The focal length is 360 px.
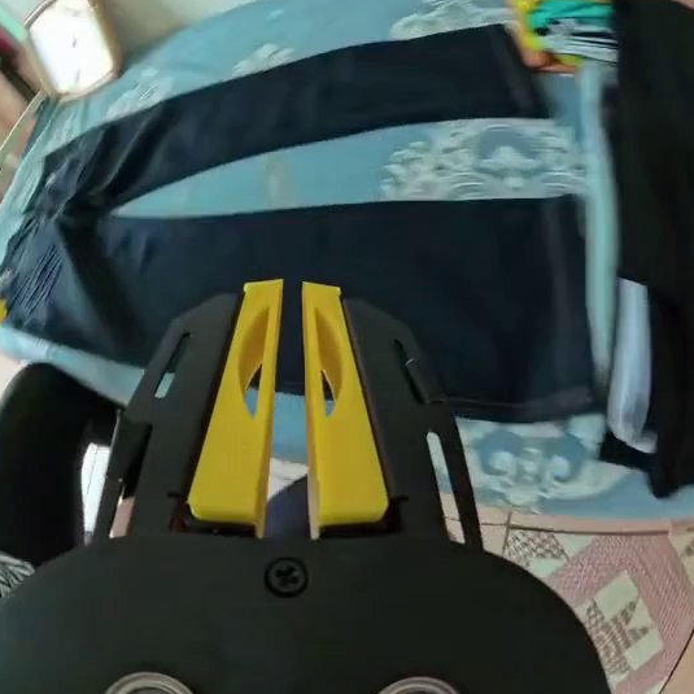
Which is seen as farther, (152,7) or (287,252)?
(152,7)

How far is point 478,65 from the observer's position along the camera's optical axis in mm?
374

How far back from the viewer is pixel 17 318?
0.468m

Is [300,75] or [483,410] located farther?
[300,75]

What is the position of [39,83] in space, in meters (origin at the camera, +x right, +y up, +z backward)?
(-1.008, 0.863, -0.710)

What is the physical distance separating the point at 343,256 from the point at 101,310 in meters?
0.331

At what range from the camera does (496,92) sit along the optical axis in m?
0.356

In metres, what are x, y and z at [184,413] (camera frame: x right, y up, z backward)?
(-0.034, -0.015, -0.073)

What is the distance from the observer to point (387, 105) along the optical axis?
15.44 inches

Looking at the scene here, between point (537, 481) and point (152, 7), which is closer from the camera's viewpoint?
point (537, 481)

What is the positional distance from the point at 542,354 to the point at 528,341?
0.62 inches

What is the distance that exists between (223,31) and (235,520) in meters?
0.927

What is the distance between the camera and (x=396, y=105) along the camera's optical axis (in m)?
0.389

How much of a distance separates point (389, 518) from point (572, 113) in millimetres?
467

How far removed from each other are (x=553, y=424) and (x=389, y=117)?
0.373 m

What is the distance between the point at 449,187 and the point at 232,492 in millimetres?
357

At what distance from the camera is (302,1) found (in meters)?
0.533

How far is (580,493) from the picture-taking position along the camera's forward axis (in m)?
0.246

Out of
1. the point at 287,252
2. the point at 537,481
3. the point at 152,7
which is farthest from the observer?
the point at 152,7

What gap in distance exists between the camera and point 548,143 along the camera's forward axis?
12.74 inches

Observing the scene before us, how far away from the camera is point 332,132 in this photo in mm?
403

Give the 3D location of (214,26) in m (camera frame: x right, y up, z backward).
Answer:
(-0.290, 0.755, -0.606)

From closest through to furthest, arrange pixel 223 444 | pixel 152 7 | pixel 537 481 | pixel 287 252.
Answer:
pixel 223 444 → pixel 537 481 → pixel 287 252 → pixel 152 7
